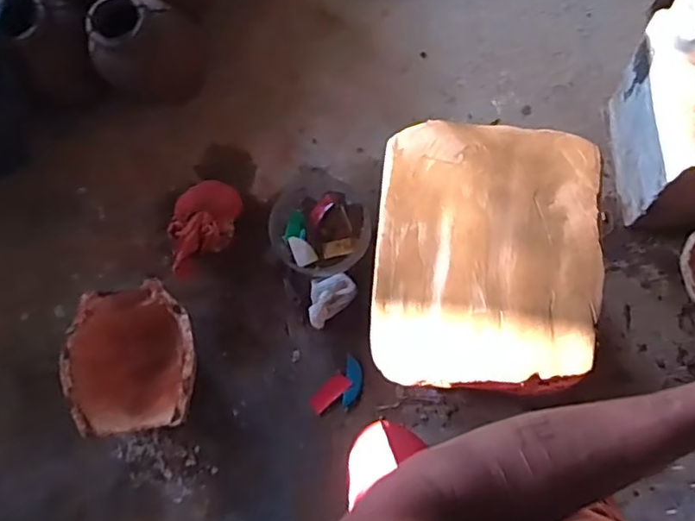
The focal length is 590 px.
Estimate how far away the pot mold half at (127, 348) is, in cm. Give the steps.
Opposite edges: (147, 279), (147, 430)
Physical span ≈ 35.6 cm
Apparent span = 430 − 279 = 151 px
Depth = focal length × physical span ÷ apparent span = 590 × 35.6 ÷ 151 = 139.1 cm
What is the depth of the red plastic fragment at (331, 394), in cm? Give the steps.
Opposite edges: (312, 409), (347, 377)
Physical span ≈ 11.7 cm
Apparent span = √((347 − 312)² + (409 − 377)²) = 47 px
Depth = focal length × physical span ÷ apparent span = 590 × 11.7 ÷ 47 = 146.9 cm
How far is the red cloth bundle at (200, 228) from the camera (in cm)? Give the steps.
Opposite edges: (217, 180), (183, 276)
Physical span ≈ 25.4 cm
Apparent span = √((217 − 183)² + (276 − 180)²) = 102 px
Depth = focal length × physical span ÷ apparent span = 590 × 25.4 ÷ 102 = 146.9 cm
